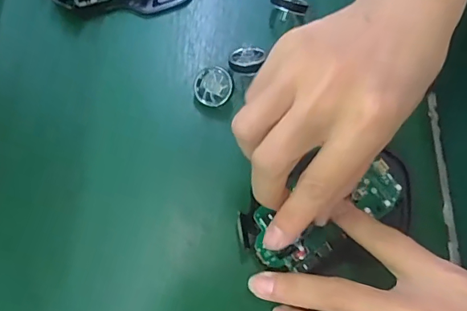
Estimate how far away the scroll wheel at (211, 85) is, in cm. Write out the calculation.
Endpoints: (213, 66), (213, 109)
Physical span ≈ 2.8 cm
Apparent span = 109 − 66 = 43 px
Focal length ≈ 440 px
Depth = focal length × physical span ÷ apparent span = 440 × 2.8 ÷ 43 = 28.7 cm
